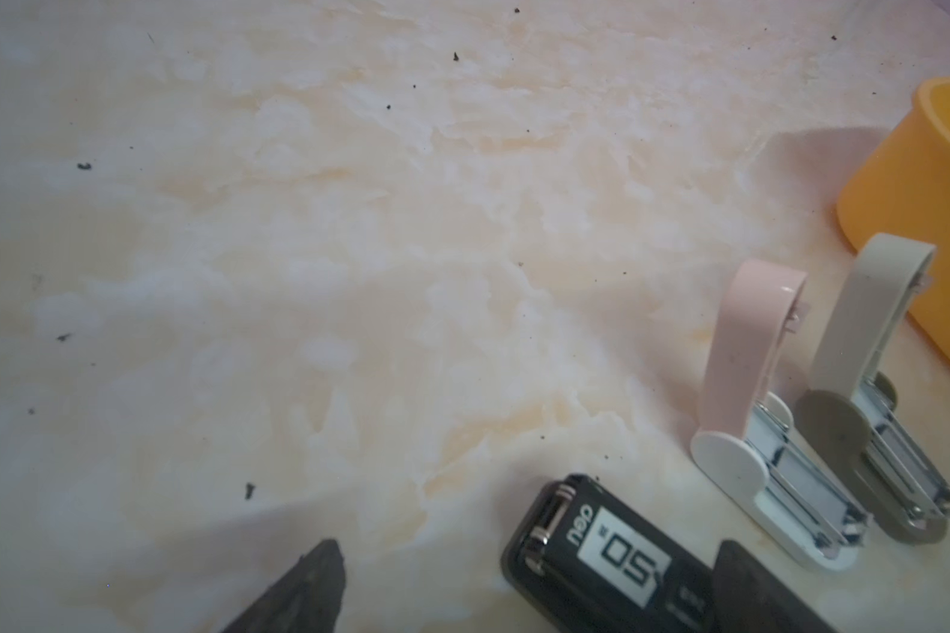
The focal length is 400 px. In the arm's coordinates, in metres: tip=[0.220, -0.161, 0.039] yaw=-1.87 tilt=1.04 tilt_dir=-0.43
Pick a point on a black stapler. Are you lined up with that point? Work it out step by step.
Black stapler: at (624, 562)
Spot straight below the gripper: (497, 574)
Gap right in the picture ≈ 0.026 m
Gap up in the picture ≈ 0.001 m
Picture right, in the arm's axes = (cos(yaw), sin(yaw)) = (cos(-1.87), sin(-1.87)) = (-0.295, -0.956)
Picture up, in the arm's axes = (-sin(yaw), cos(yaw)) = (0.956, -0.295)
Move = gap right × picture right + gap up × picture up = 0.026 × (-0.295, -0.956) + 0.001 × (0.956, -0.295) = (-0.007, -0.025) m
Goal = tip + move = (0.220, -0.161) + (-0.007, -0.025) = (0.213, -0.186) m
Length of the move = √((-0.007)² + (-0.025)²) = 0.026 m
Lined up (within 0.02 m)? 0.026 ≥ 0.02, so no
